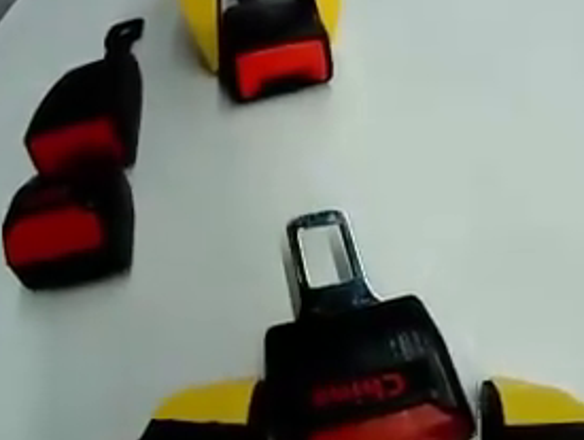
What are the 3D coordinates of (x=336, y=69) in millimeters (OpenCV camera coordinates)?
(22, -78, 222)

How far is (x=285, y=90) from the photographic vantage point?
214mm

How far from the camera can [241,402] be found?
0.315 feet

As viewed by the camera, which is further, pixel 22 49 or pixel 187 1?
pixel 22 49

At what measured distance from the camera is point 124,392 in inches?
5.26

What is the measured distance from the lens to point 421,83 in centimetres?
20.6

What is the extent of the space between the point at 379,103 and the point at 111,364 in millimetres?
158

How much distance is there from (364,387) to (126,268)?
0.10m

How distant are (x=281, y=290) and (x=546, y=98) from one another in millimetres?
157

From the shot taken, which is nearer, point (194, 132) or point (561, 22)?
point (194, 132)

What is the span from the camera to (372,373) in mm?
105

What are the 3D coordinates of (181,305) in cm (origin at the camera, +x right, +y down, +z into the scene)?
(-3.9, 2.9, 15.1)

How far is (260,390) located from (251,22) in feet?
0.57

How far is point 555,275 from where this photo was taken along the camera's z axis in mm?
135

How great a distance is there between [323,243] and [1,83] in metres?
0.29

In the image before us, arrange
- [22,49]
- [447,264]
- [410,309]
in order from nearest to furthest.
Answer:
[410,309] → [447,264] → [22,49]

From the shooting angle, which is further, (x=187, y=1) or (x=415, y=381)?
(x=187, y=1)

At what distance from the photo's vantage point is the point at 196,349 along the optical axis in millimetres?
140

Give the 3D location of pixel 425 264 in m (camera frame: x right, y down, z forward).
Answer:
(0.045, 0.015, 0.147)

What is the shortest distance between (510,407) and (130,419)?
0.11m

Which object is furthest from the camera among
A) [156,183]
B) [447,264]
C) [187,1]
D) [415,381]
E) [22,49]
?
[22,49]

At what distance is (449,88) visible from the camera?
0.20 m

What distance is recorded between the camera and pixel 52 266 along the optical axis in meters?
0.15
